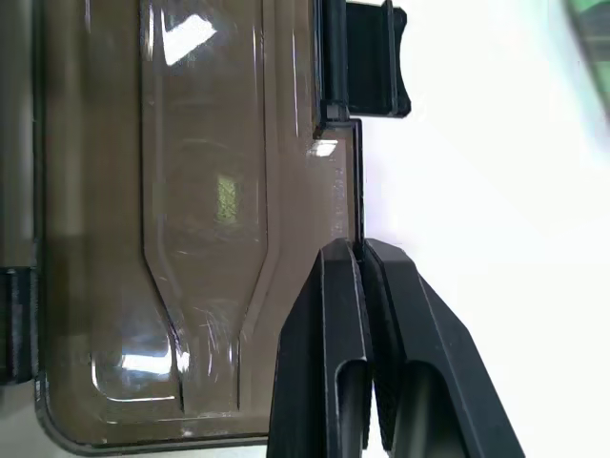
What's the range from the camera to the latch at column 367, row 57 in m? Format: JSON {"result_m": 0.105}
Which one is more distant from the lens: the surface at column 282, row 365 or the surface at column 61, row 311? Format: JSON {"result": "surface at column 61, row 311"}
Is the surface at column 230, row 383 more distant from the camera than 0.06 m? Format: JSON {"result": true}
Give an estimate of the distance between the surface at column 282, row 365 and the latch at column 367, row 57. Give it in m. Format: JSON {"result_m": 0.086}
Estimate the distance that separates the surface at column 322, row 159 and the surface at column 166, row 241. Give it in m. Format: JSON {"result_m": 0.054}
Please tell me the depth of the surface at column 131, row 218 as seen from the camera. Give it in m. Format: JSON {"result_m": 0.110}
